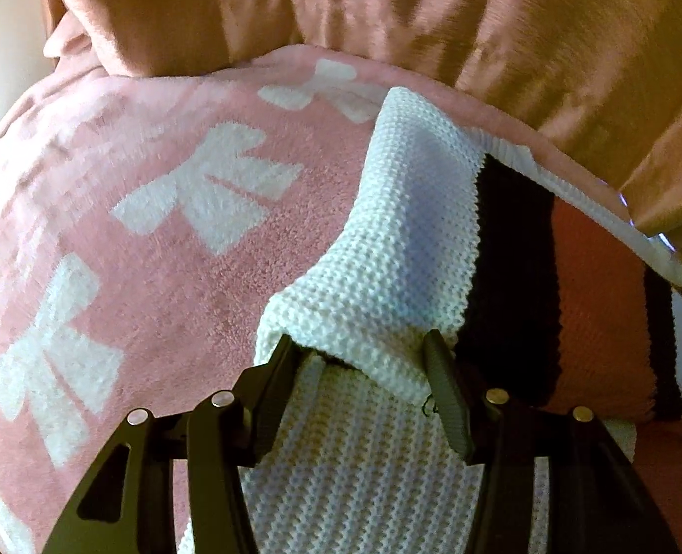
(1) Compare the spot at [371, 448] with the spot at [339, 36]: which one is closer to the camera?
Solution: the spot at [371, 448]
(2) Which of the spot at [467, 25] and the sweater at [410, 216] is the camera farther from?
Solution: the spot at [467, 25]
(3) the depth at the spot at [96, 215], in centimeters? A rough figure will do.
Solution: ~14 cm
(4) From where this photo was taken, how far away is the spot at [338, 105], in centimeters? A rough figure will do.
Solution: ~21 cm
